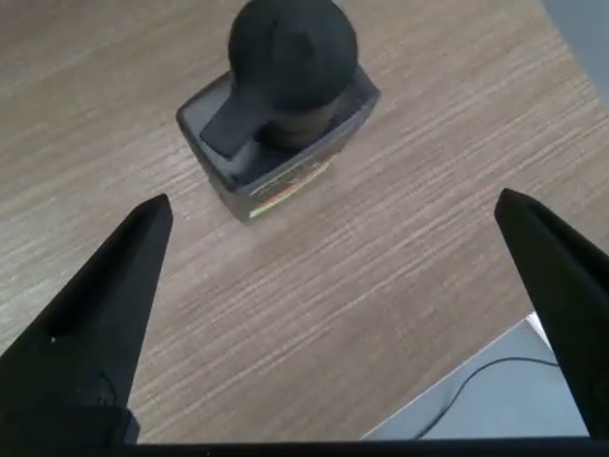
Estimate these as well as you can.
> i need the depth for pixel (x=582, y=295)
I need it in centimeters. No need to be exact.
About 9 cm
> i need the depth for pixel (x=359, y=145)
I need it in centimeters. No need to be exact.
About 26 cm
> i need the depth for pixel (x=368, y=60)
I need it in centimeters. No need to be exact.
About 26 cm
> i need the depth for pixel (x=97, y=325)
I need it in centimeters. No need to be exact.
About 8 cm
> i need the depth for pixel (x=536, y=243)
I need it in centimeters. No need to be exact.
About 10 cm
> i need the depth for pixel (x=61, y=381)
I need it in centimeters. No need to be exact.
About 7 cm
